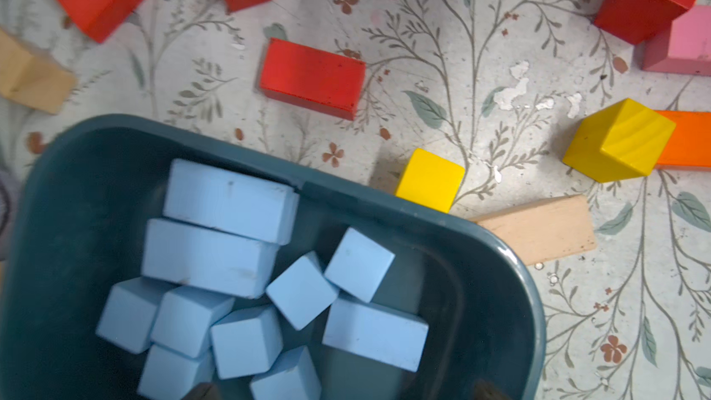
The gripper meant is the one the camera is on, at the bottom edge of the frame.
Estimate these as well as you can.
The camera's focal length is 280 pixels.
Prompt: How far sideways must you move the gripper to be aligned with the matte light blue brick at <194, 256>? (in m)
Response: left 0.086 m

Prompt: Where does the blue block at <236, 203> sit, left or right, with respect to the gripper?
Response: left

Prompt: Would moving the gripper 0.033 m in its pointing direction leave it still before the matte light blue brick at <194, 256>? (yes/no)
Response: yes

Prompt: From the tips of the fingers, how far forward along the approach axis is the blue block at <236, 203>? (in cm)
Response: 7.6 cm

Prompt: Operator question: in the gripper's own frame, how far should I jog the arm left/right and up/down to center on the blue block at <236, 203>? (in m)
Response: left 0.061 m / up 0.034 m

